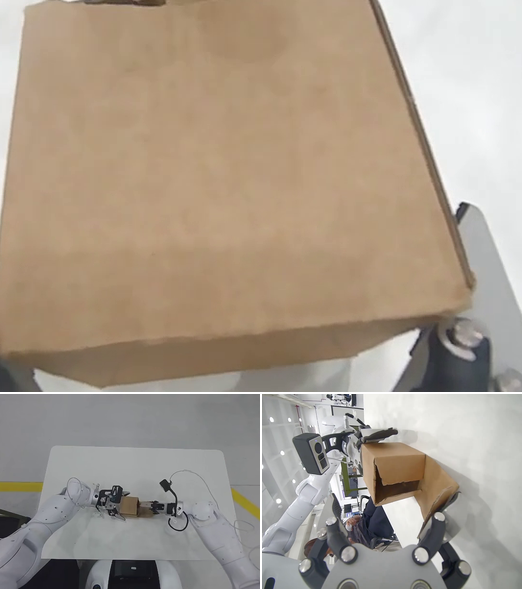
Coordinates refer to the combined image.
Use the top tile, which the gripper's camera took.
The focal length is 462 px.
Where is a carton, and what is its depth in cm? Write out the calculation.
Position in the image: (209, 187)
Edges: (8, 164), (417, 118)
Apparent size = √((417 - 8)² + (164 - 118)²) = 412 px
True size ≈ 8.2 cm
Depth = focal length × true size / apparent size = 462 × 8.2 / 412 = 9.2 cm
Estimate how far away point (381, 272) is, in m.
0.078
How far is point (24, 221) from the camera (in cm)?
8.4
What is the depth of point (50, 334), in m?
0.075
